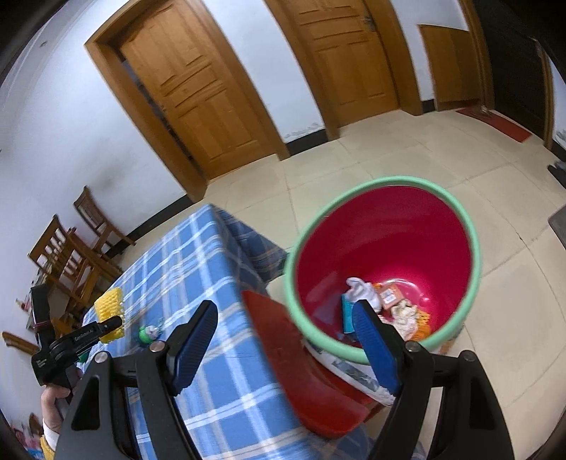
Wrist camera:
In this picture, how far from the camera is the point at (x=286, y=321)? About 39.4 cm
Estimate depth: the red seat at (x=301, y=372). About 30.2 cm
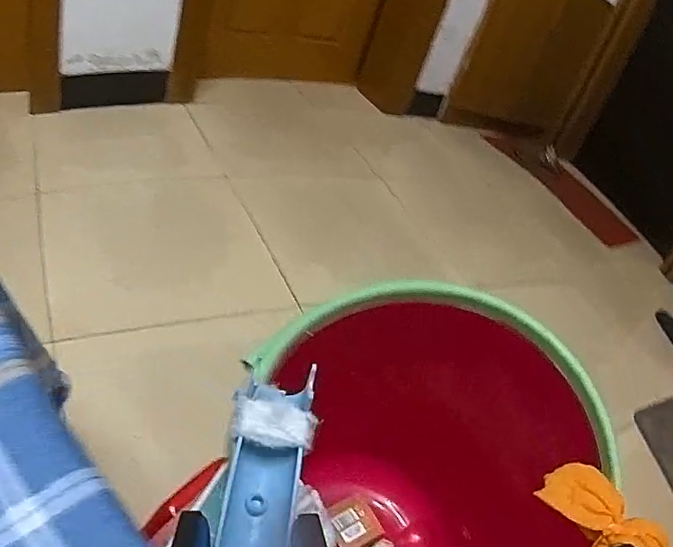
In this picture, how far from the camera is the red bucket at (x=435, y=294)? About 34.8 cm
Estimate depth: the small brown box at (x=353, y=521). About 41.5 cm
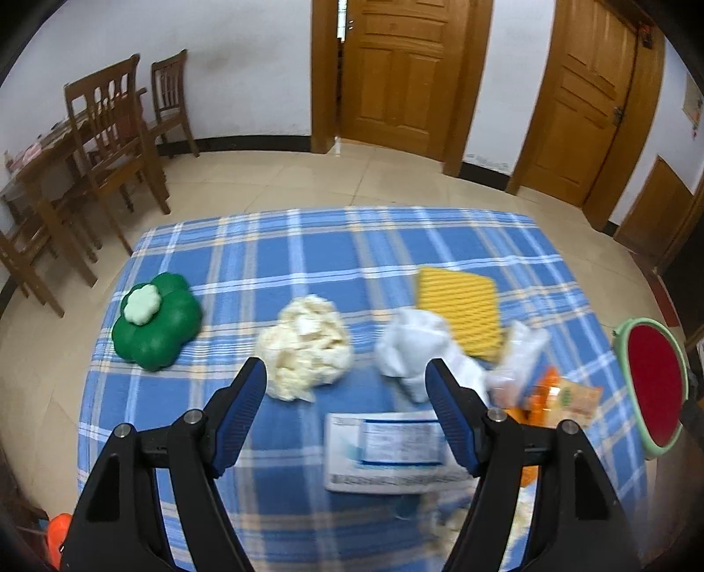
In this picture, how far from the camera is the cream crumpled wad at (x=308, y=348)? About 16.3 cm
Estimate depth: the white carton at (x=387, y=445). About 13.2 cm
